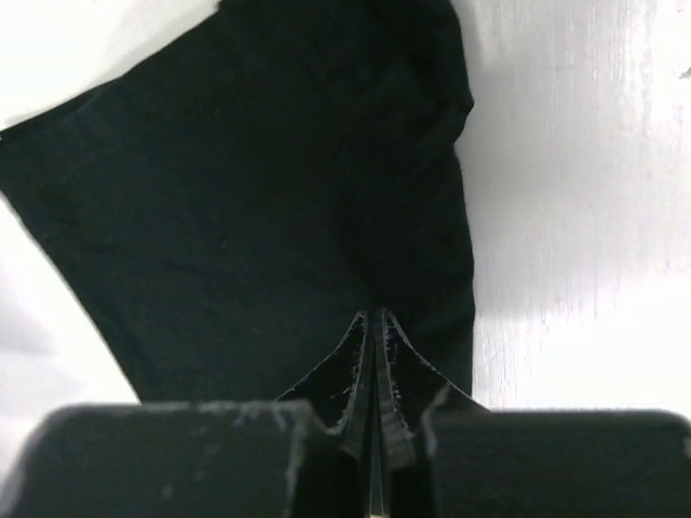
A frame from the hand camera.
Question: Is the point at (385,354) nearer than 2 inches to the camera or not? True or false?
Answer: False

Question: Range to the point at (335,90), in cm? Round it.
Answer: Approximately 13 centimetres

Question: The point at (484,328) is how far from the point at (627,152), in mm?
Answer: Approximately 66 millimetres

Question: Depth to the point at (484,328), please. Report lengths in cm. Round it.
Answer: Approximately 15 centimetres

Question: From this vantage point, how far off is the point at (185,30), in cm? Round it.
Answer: Approximately 14 centimetres

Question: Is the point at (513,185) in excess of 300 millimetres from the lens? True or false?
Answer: False

